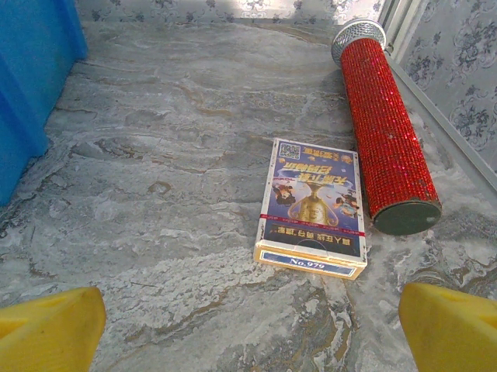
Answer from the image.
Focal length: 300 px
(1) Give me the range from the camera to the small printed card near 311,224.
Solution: about 171 millimeters
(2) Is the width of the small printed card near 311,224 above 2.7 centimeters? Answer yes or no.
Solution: yes
